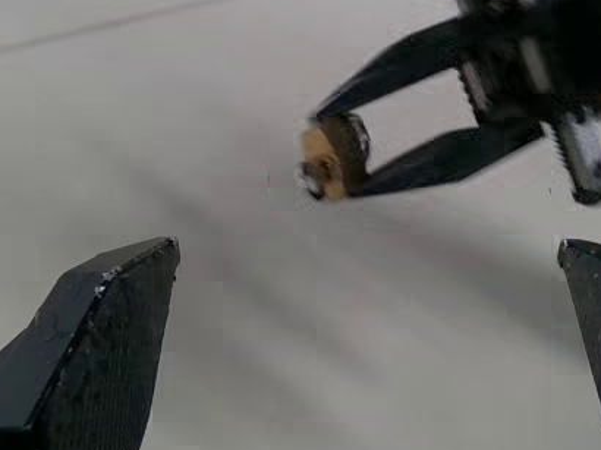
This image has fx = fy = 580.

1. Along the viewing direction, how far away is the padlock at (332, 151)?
about 18.0 cm
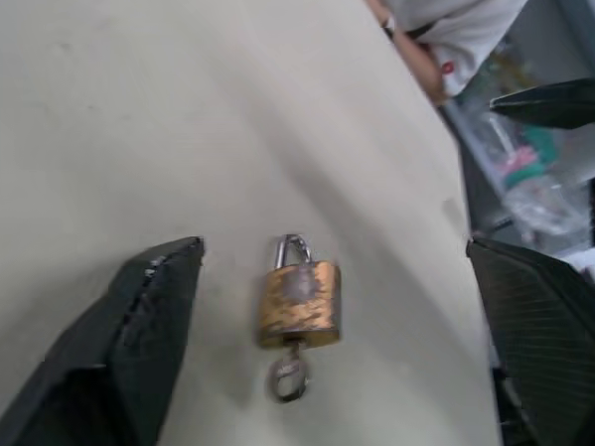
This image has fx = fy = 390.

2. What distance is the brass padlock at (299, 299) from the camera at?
about 10.8 cm
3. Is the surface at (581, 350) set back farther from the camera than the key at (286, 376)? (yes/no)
no
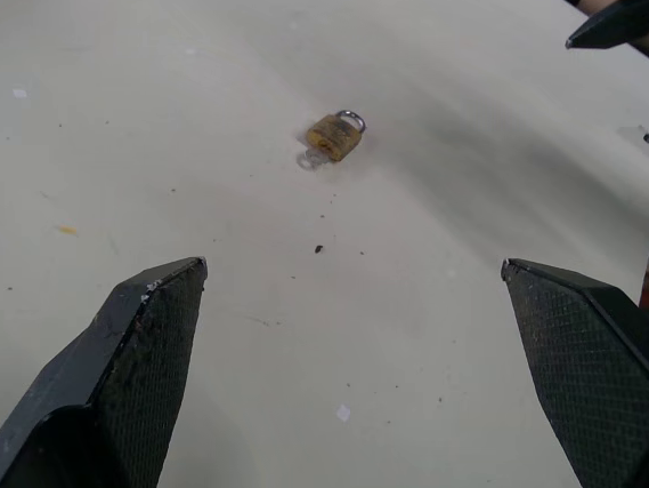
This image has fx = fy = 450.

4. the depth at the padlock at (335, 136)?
about 23.6 cm
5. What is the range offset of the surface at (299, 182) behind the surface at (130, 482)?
about 15.2 cm
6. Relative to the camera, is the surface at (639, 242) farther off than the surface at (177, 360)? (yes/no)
yes
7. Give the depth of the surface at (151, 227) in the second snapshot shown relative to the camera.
about 10.0 cm
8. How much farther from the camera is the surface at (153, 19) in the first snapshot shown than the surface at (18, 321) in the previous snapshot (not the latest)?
29.0 cm
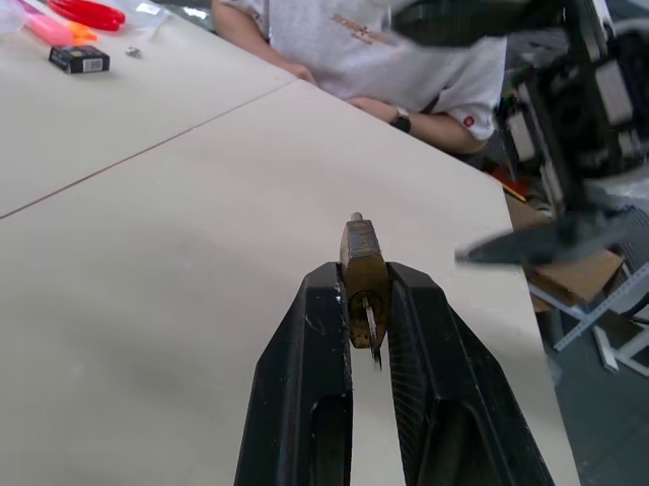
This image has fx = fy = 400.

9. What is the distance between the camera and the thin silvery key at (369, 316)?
about 9.0 cm
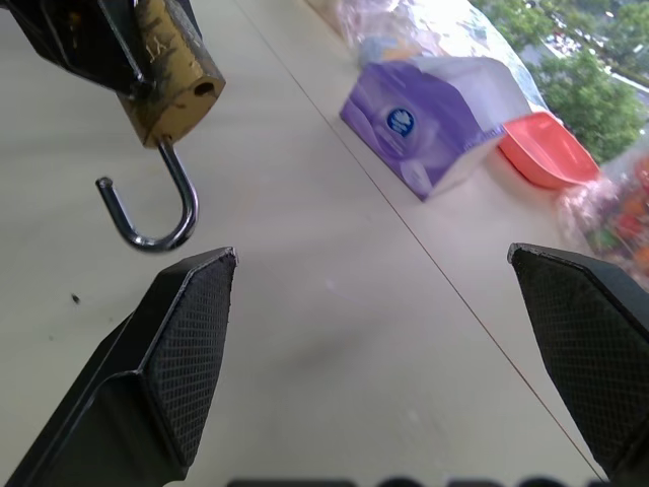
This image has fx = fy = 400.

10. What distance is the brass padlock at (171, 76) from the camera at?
about 9.8 cm
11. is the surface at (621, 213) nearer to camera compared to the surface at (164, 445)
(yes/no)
no
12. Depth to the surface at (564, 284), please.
about 7.9 cm
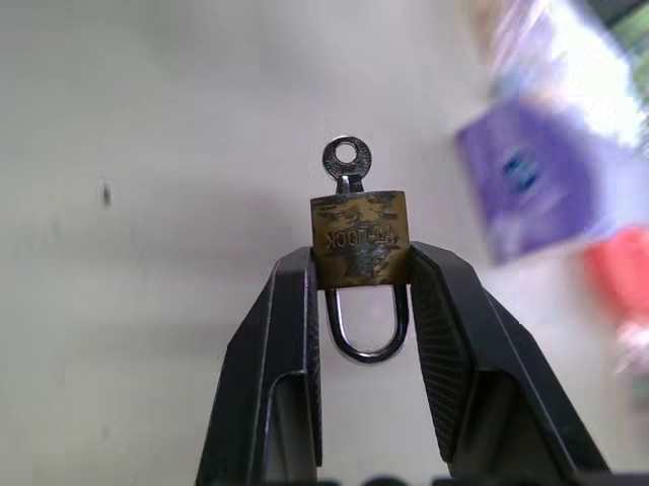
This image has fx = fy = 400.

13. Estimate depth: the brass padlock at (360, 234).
about 9.6 cm
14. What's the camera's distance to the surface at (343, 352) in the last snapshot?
about 10.0 cm
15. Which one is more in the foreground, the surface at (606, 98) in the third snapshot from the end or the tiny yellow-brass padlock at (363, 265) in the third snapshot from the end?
the tiny yellow-brass padlock at (363, 265) in the third snapshot from the end
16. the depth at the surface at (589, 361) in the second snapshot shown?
about 6.0 cm
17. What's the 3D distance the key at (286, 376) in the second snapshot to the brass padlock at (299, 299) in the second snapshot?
about 2.1 cm
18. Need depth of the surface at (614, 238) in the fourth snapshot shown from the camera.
about 13.4 cm
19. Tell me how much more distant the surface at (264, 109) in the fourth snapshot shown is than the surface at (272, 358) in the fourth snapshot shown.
about 40.7 cm
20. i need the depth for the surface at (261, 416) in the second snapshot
about 9.7 cm
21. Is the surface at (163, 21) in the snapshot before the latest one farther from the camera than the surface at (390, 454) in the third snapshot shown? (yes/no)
no
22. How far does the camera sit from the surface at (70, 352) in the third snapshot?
about 6.3 cm
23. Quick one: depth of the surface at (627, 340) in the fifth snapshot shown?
about 6.3 cm
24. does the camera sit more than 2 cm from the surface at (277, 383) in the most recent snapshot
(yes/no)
yes
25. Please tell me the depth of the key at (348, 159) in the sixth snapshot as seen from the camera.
about 11.0 cm
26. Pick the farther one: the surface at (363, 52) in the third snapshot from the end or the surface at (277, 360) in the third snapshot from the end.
the surface at (363, 52) in the third snapshot from the end
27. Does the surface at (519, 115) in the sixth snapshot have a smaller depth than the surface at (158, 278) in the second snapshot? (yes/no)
no
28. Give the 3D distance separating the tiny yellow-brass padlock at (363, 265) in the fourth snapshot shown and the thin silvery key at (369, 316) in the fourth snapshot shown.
about 1.1 cm
